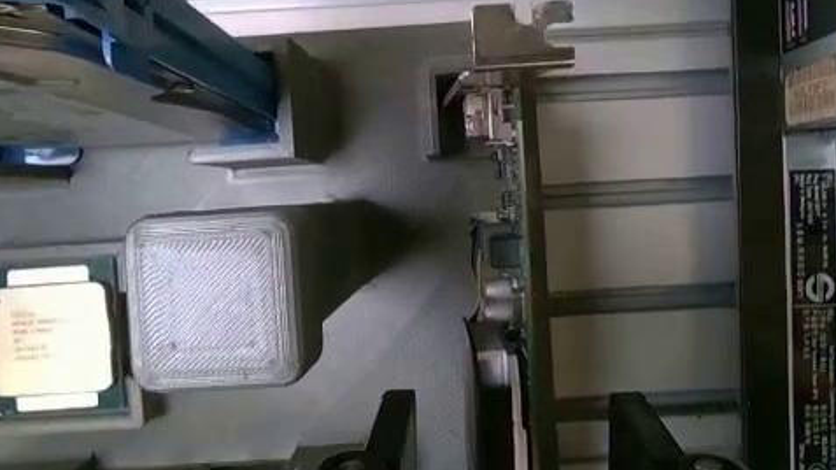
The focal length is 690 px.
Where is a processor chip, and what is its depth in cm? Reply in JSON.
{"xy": [48, 330], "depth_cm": 23.3}
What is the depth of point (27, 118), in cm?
17.8
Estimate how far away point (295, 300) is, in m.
0.111
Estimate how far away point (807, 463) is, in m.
0.234
